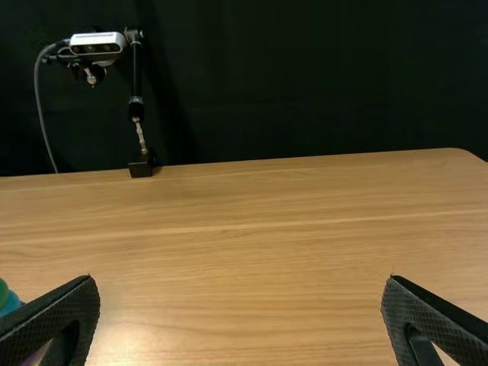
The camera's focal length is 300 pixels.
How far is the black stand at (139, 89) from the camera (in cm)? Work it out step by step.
Real size ≈ 33.4 cm
Endpoints: (138, 29), (141, 176)
Size in the image = √((141 - 138)² + (176 - 29)²) = 147 px
Distance from the camera = focal length × real size / size in the image = 300 × 33.4 / 147 = 68.2 cm
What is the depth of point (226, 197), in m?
0.535
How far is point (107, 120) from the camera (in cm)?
76.4
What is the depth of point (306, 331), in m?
0.303
